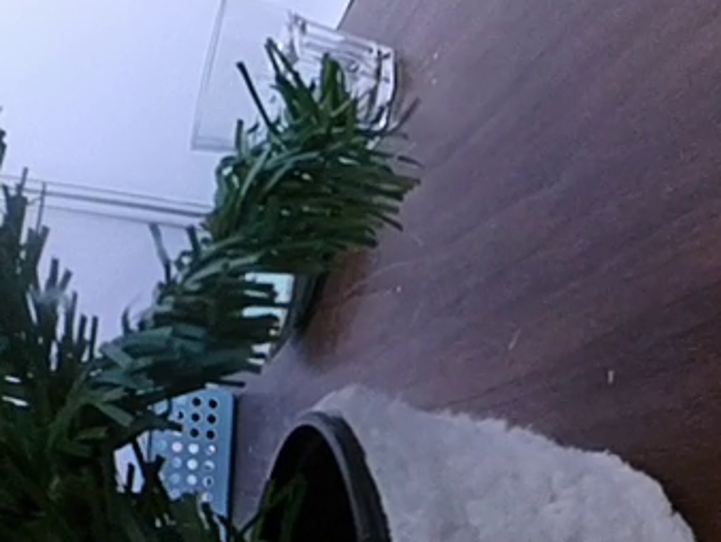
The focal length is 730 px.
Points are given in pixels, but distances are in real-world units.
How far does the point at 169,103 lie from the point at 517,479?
0.670m

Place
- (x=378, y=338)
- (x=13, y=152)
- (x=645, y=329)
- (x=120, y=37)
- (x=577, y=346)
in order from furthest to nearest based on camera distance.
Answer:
1. (x=13, y=152)
2. (x=120, y=37)
3. (x=378, y=338)
4. (x=577, y=346)
5. (x=645, y=329)

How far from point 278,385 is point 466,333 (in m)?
0.298

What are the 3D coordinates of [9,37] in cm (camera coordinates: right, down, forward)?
(-32.4, -21.9, 59.5)

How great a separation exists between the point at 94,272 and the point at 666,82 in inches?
34.40

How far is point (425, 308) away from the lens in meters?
0.267

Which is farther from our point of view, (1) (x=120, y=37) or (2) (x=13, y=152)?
(2) (x=13, y=152)

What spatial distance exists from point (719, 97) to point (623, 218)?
3.8cm

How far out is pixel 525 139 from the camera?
0.211 m

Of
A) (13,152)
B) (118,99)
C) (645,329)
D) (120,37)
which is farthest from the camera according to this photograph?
(13,152)

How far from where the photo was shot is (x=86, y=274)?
0.910 m

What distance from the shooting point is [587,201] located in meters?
0.174

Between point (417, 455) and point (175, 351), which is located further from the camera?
point (175, 351)

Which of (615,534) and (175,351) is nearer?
(615,534)

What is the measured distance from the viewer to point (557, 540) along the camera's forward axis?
0.314 feet

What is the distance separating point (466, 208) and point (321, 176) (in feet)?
0.365

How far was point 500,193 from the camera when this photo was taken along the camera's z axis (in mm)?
222

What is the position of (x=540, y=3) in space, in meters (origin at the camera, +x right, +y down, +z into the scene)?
(0.056, -0.086, 0.215)

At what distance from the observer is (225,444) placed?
66.2 cm

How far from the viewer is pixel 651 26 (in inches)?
6.19

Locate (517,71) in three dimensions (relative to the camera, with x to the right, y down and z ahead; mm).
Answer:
(49, -65, 223)

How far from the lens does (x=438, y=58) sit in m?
0.297

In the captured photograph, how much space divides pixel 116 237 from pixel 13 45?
1.207 ft
